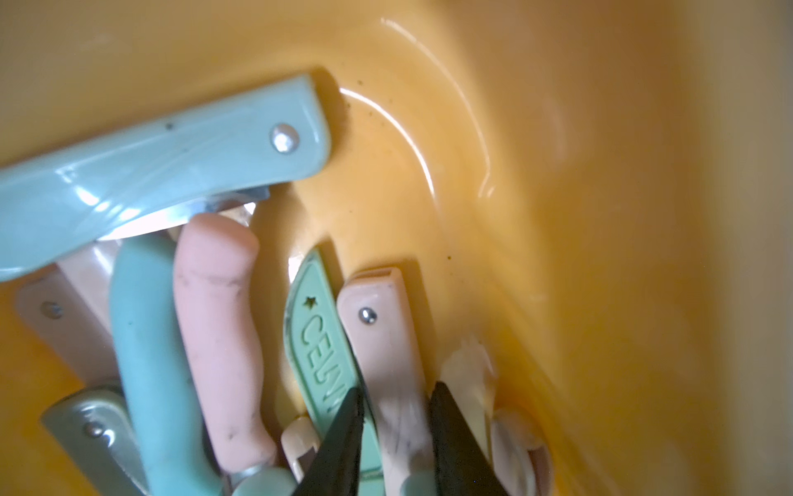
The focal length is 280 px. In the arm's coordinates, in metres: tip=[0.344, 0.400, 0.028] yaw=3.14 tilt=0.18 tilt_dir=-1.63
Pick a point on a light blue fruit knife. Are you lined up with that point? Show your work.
Light blue fruit knife: at (125, 184)
Spot straight below the gripper: (394, 403)
Offset right in the picture ≈ -0.064 m
Offset up in the picture ≈ 0.069 m
Picture right, in the arm's axes = (cos(yaw), sin(yaw)) = (cos(3.14), sin(3.14)) = (-1.000, 0.002)
Picture up, in the arm's axes = (-sin(yaw), cos(yaw)) = (-0.002, -1.000)
Move = offset right × picture right + offset up × picture up = -0.064 × (-1.000, 0.002) + 0.069 × (-0.002, -1.000) = (0.064, -0.069) m
New position = tip + move = (0.344, 0.400) + (0.064, -0.069) = (0.408, 0.331) m
Length of the move = √(0.064² + (-0.069)²) = 0.094 m
Lined up (within 0.02 m)? 0.094 ≥ 0.02, so no
